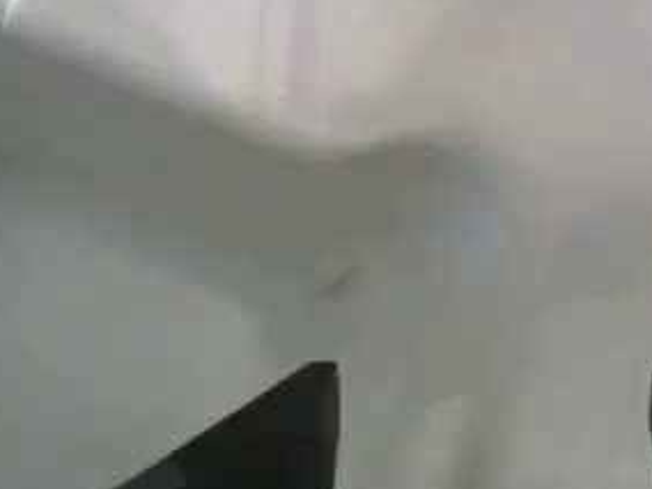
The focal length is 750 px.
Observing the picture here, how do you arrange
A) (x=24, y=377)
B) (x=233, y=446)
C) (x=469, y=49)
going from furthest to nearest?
(x=469, y=49) → (x=24, y=377) → (x=233, y=446)

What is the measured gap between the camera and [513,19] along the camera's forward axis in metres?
0.249

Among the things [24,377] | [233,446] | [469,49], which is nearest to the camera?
[233,446]

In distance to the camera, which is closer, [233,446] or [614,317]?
[233,446]

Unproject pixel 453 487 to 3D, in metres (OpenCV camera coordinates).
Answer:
(0.033, 0.062, 0.186)

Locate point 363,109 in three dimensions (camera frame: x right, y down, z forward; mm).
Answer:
(12, -40, 222)

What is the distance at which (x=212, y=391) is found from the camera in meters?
0.182

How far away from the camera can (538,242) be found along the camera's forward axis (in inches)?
8.65

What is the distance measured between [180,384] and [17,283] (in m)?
0.043

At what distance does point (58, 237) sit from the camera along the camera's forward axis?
188mm

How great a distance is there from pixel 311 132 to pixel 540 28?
9.6cm

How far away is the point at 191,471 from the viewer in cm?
7.3

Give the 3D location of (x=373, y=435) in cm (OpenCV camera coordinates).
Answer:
(1.2, 4.8, 18.6)

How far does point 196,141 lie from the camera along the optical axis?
0.675ft

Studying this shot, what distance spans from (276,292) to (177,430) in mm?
42

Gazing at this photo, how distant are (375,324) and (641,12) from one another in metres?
0.165

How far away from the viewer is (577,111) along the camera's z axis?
241 millimetres

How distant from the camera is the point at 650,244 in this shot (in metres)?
0.229

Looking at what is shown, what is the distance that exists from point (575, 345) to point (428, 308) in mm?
46

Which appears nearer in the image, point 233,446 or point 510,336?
point 233,446

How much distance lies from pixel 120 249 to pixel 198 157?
0.032 meters

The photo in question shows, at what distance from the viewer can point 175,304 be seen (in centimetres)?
18.8
